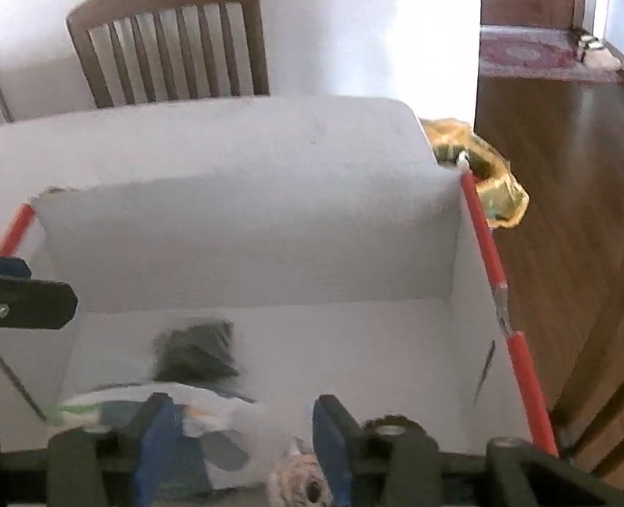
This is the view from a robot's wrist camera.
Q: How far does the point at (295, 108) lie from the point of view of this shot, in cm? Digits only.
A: 60
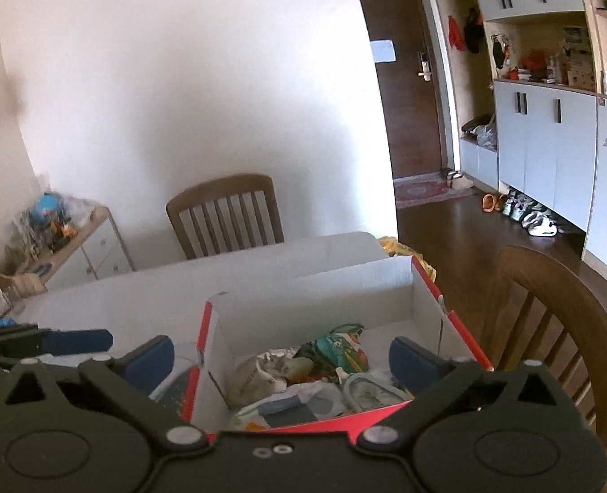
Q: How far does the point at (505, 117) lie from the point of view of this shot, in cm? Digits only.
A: 199
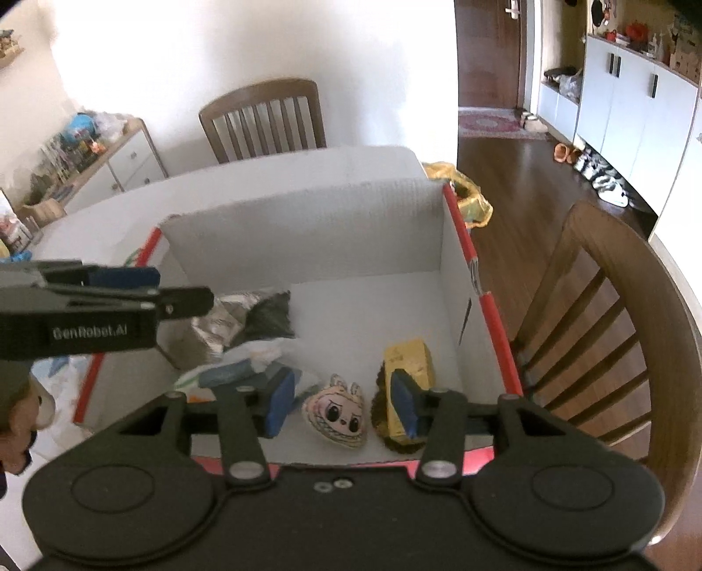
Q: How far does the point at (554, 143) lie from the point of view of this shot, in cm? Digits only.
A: 198
